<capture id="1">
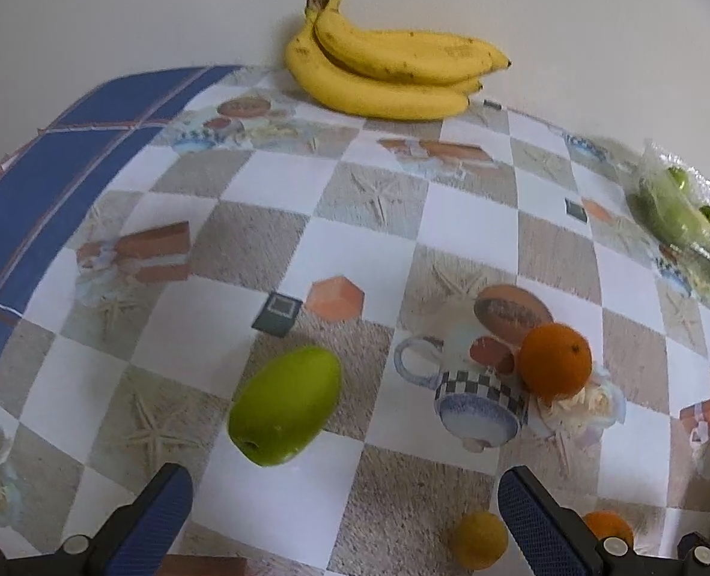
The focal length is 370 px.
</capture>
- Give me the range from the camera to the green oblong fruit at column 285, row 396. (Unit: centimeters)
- about 13.4 cm
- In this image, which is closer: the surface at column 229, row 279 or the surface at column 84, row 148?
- the surface at column 229, row 279
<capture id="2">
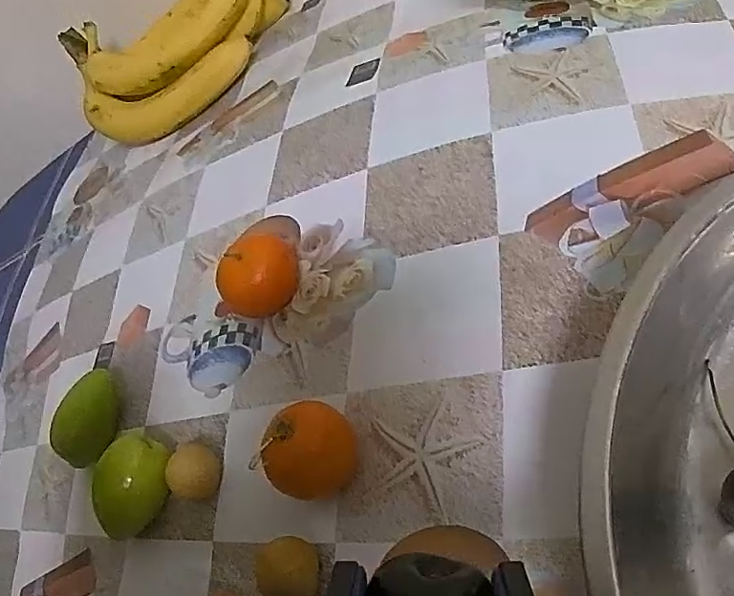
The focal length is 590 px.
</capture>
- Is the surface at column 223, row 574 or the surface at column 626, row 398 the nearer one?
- the surface at column 626, row 398
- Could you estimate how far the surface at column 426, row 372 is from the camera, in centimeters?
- about 22.0 cm
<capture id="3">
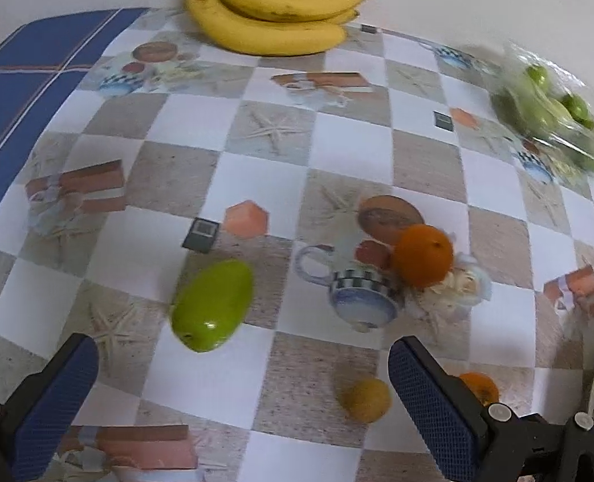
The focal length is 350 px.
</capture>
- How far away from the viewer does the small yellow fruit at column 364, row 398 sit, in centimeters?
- about 17.0 cm
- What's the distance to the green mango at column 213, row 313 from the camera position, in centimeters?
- about 17.2 cm
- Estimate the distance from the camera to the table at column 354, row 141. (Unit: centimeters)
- about 27.3 cm
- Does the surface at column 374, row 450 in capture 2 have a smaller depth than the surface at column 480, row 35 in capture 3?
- yes
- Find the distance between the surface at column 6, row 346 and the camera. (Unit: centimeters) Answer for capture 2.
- about 46.1 cm
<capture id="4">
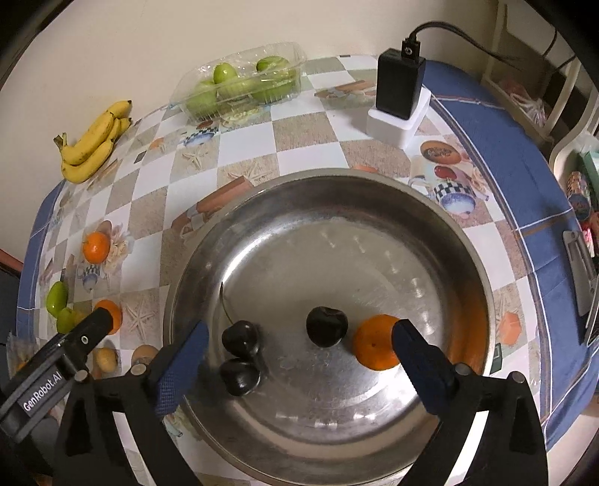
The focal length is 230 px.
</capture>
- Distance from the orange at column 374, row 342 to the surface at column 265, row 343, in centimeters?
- about 7.9 cm
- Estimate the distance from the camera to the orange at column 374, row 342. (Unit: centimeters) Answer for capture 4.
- about 12.2 cm
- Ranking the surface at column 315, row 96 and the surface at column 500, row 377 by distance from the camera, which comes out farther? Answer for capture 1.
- the surface at column 315, row 96
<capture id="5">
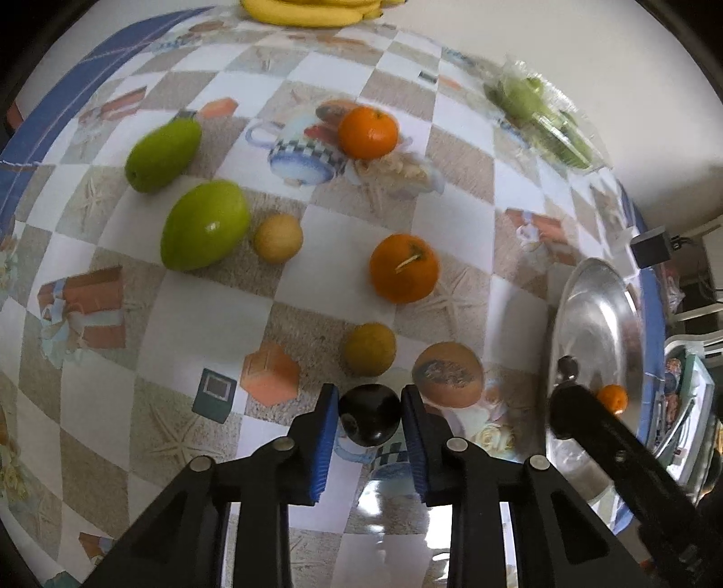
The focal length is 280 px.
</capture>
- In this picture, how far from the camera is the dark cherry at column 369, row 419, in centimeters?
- about 11.3 cm
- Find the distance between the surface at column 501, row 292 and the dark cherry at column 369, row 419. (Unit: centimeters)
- about 13.1 cm
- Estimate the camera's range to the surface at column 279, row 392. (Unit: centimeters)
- about 13.0 cm
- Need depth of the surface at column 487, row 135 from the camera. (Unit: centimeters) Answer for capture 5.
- about 20.9 cm
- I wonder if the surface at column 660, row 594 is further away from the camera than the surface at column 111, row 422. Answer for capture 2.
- no
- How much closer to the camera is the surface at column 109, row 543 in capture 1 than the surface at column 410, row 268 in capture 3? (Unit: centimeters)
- 15.3 cm
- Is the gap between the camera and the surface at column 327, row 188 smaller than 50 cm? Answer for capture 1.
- yes
